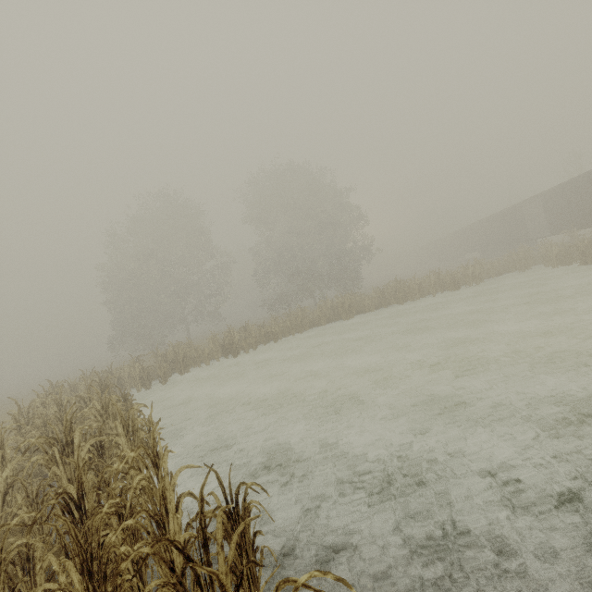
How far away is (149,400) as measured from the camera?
13.7 meters

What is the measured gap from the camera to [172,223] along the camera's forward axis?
31.1 metres

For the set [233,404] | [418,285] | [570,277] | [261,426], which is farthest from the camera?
[418,285]

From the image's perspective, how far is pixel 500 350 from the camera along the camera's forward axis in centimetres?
889

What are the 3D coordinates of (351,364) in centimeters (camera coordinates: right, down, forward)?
(215, 270, 1158)

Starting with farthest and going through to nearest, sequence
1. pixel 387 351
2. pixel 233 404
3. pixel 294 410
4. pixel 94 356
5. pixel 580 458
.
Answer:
1. pixel 94 356
2. pixel 387 351
3. pixel 233 404
4. pixel 294 410
5. pixel 580 458

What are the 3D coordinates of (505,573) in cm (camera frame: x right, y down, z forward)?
(195, 258, 275)

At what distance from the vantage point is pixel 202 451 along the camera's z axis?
694cm

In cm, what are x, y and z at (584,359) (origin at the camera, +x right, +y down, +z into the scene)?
(662, 146, 680)

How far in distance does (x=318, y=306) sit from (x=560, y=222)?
66.1ft

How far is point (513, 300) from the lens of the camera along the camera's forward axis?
15.3 m

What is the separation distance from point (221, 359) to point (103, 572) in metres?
17.9

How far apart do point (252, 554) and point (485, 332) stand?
37.1 ft

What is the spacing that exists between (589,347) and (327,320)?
51.9 ft

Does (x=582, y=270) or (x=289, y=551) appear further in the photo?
(x=582, y=270)

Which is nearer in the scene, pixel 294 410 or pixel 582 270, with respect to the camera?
pixel 294 410

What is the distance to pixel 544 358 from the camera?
7434mm

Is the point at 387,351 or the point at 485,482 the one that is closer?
the point at 485,482

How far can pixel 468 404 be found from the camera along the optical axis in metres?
6.10

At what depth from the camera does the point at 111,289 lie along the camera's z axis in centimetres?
3225

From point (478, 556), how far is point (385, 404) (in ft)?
13.6

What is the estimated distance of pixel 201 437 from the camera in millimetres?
7801
